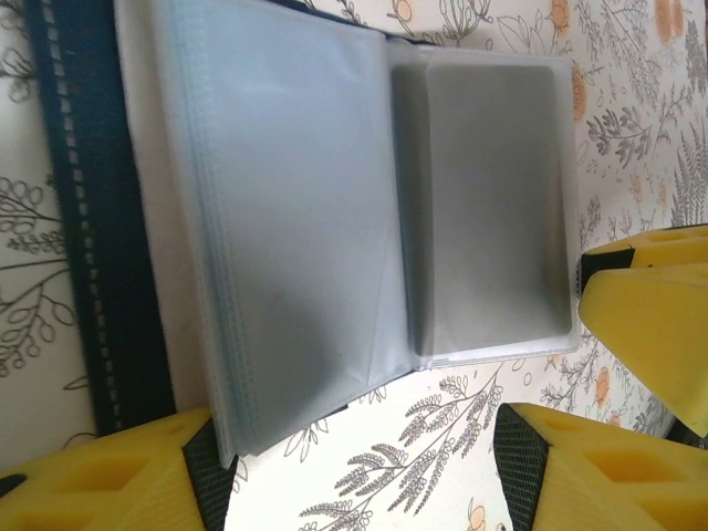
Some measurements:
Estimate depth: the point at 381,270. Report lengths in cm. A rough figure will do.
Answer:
12 cm
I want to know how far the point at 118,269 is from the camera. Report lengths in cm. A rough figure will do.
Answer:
8 cm
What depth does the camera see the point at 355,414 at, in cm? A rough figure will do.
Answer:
13 cm
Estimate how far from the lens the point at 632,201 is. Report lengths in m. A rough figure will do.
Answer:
0.28 m
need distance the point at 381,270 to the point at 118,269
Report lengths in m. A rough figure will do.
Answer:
0.06 m
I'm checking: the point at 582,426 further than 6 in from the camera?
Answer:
No
